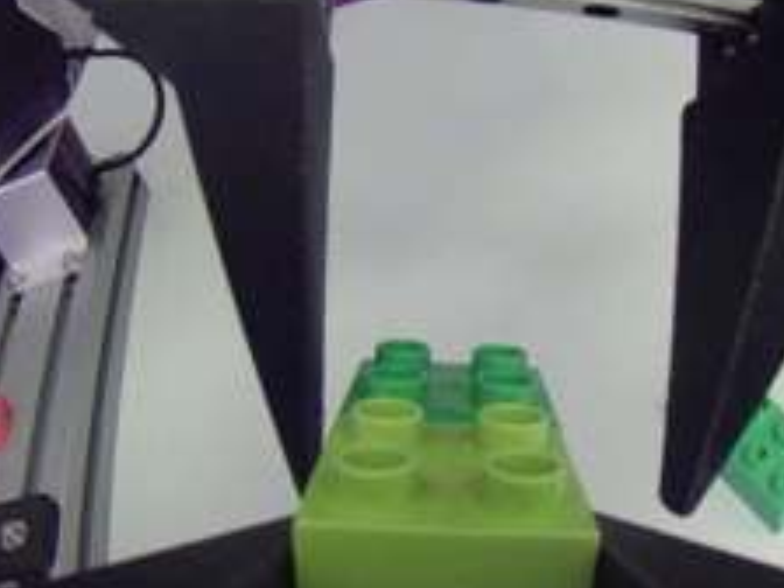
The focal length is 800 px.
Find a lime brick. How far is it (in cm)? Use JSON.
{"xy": [449, 533], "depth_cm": 8.2}
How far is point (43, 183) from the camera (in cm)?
39.9
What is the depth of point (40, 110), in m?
0.40
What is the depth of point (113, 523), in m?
0.34
